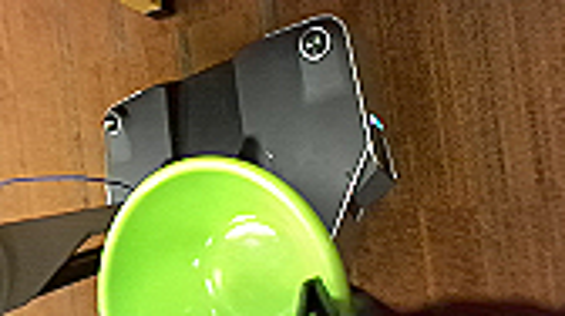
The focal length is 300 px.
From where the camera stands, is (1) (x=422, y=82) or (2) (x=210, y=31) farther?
(2) (x=210, y=31)

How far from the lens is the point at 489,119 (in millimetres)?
670

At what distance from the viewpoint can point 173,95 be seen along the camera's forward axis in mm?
705

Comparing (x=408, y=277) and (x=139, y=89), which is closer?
(x=408, y=277)

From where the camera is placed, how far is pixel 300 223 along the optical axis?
0.551 feet

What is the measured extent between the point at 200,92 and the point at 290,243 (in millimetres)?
584

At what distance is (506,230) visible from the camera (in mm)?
671

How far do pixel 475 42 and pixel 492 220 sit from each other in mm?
400

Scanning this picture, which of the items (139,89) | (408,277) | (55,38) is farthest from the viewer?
(55,38)

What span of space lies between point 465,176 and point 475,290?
26.5cm

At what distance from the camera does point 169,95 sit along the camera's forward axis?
69.7 centimetres

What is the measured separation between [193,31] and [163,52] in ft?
0.463

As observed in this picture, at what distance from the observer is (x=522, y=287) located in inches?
26.14

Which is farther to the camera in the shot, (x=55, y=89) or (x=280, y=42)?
(x=55, y=89)

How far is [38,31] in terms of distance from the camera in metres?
1.369

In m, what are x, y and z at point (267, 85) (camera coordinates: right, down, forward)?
(-0.027, -0.134, 0.562)

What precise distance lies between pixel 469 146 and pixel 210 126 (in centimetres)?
58.1

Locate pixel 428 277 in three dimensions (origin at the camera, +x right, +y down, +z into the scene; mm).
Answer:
(356, 291, 736)

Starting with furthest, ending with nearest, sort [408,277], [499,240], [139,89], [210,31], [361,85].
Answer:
[139,89]
[210,31]
[408,277]
[499,240]
[361,85]

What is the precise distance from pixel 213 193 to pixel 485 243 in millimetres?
743

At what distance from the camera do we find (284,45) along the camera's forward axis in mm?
549

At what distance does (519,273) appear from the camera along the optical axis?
26.19 inches

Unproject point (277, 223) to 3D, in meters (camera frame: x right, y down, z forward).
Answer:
(-0.003, 0.039, 0.179)
